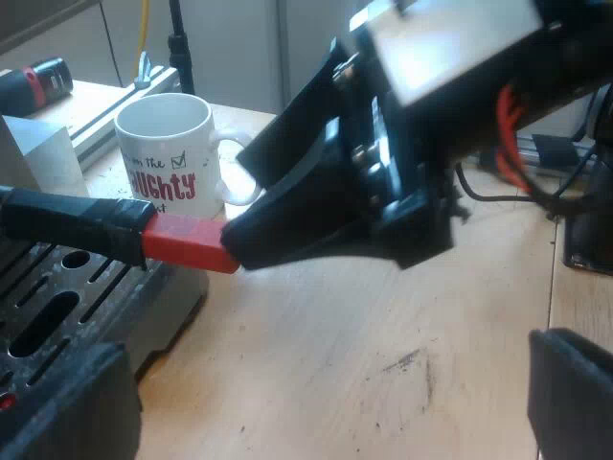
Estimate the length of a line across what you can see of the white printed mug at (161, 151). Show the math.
Real span: about 8.1 cm
Opposite edges: (119, 147), (218, 158)
Span in the image = sqrt((218 - 119)^2 + (158 - 147)^2) = 100 px
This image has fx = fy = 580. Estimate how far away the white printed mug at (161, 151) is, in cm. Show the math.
Depth = focal length * real span / span in the image = 580 * 8.1 / 100 = 47.0 cm
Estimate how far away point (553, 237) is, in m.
0.510
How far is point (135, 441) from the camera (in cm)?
11.9
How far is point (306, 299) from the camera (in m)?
0.454
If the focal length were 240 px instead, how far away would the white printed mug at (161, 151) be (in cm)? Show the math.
Depth = focal length * real span / span in the image = 240 * 8.1 / 100 = 19.4 cm
